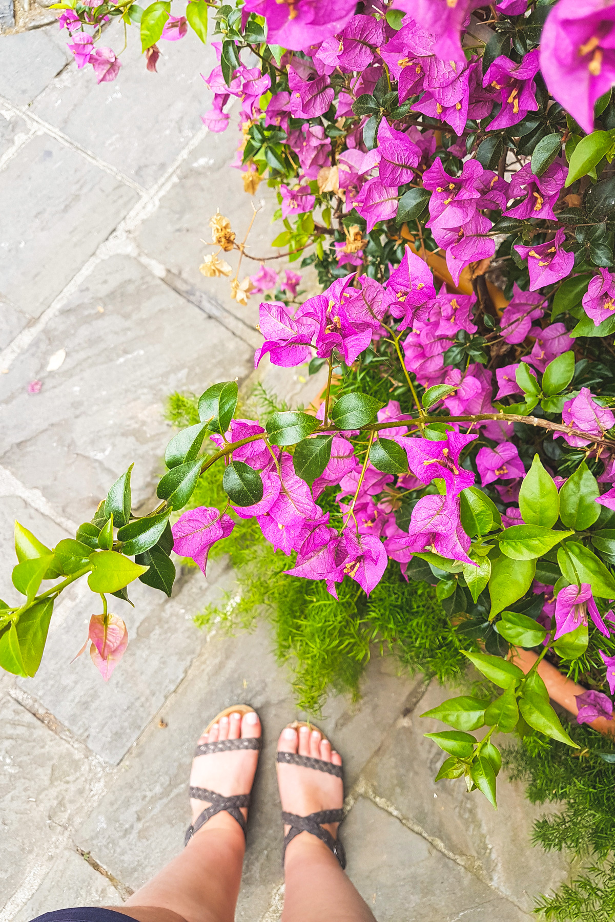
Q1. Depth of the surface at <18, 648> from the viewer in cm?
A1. 41.0 centimetres, roughly.

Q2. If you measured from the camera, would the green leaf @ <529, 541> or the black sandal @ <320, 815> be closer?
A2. It looks like the green leaf is nearer.

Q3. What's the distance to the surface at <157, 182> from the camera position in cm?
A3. About 113.3 centimetres.

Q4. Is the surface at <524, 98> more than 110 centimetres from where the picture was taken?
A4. Nope

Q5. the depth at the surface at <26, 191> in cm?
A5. The surface at <26, 191> sits about 113.9 centimetres away.

